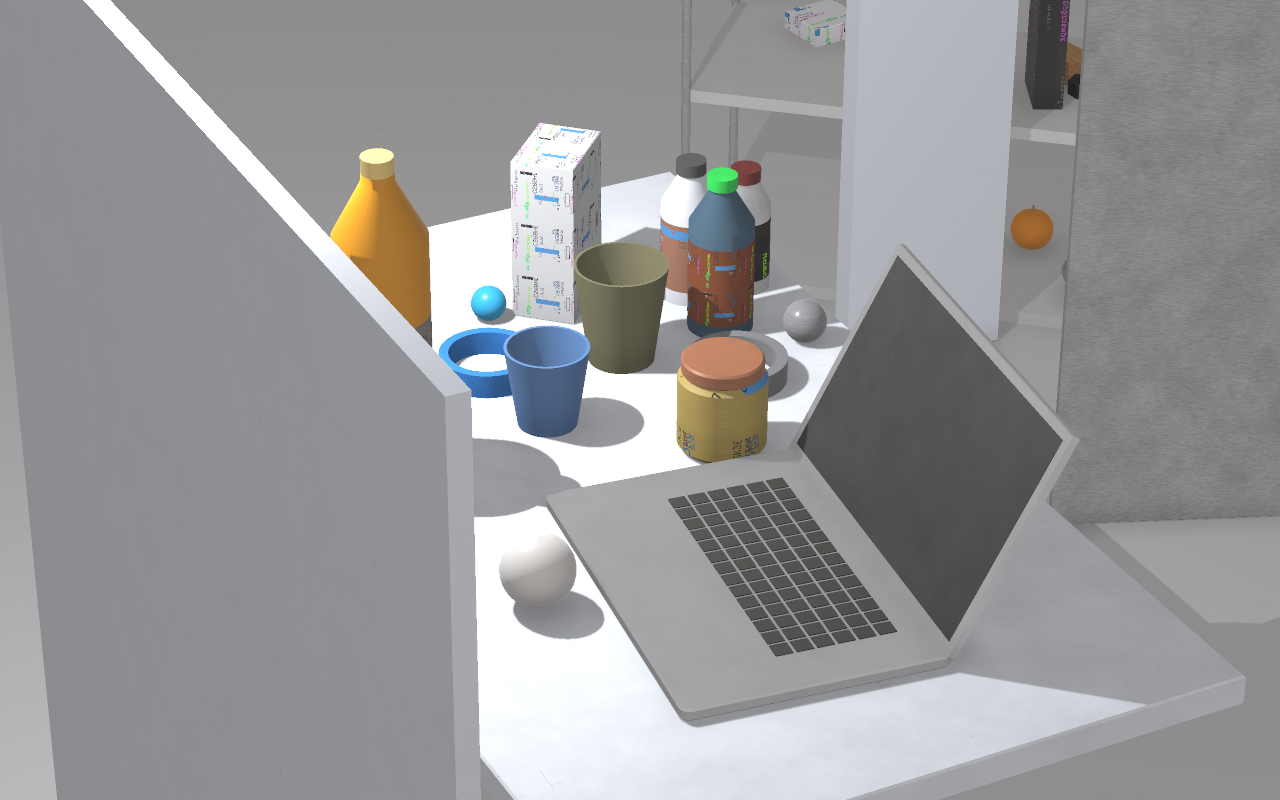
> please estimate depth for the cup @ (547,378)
3.29m
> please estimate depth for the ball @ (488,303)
3.50m
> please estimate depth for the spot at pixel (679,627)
3.04m
